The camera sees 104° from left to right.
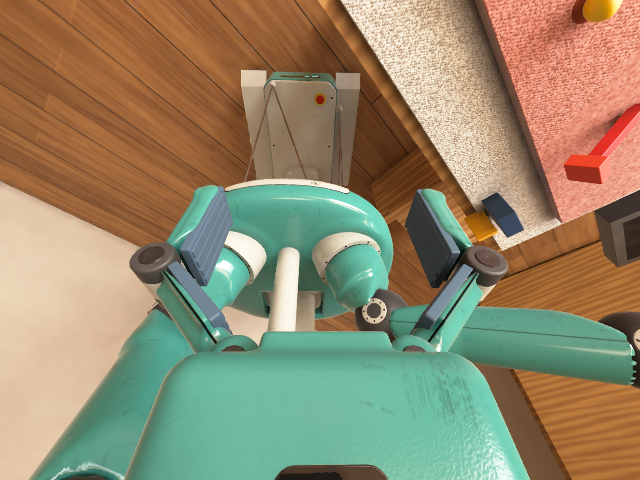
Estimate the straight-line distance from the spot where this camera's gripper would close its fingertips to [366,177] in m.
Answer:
1.48

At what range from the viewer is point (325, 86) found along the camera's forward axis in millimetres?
1004

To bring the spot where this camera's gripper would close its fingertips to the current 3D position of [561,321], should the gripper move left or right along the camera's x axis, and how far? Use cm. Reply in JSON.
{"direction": "right", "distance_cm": 32.4}

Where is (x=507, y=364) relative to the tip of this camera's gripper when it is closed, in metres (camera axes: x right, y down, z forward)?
(0.269, 0.197, 0.227)

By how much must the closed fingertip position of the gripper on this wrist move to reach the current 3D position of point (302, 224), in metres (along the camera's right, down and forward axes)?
(-0.038, -0.015, 0.411)

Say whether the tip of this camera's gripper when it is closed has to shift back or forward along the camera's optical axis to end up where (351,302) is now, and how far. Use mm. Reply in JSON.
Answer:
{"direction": "forward", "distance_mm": 361}

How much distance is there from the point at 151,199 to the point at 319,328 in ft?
6.94

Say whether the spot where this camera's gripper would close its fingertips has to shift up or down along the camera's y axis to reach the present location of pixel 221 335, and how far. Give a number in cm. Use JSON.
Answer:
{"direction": "down", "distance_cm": 4.8}

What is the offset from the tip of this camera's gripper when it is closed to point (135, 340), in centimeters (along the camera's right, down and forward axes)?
(-26.1, 16.0, 22.1)

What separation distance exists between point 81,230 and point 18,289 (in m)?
0.48

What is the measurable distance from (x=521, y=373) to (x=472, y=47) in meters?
2.22

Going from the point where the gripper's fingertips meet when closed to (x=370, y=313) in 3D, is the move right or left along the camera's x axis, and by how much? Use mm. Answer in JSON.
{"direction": "right", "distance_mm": 93}

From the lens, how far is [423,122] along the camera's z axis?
58.5 centimetres

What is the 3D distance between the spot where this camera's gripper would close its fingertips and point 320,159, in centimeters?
114.8

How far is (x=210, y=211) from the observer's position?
0.11 metres

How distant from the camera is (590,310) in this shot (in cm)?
174.4

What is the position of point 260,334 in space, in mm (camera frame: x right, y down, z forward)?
(-554, 880, 2348)

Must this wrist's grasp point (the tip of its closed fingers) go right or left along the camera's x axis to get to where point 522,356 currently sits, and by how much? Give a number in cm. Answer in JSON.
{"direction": "right", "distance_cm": 27.8}

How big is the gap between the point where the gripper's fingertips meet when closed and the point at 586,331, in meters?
0.41

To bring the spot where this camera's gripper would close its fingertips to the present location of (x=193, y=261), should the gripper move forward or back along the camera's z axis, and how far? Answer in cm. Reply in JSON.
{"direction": "back", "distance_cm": 3.7}
